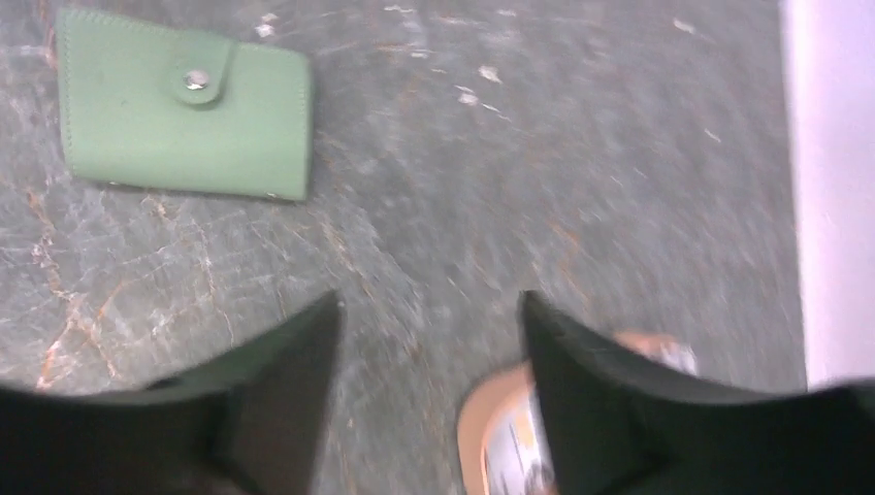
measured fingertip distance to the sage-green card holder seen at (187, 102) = 15.7 cm
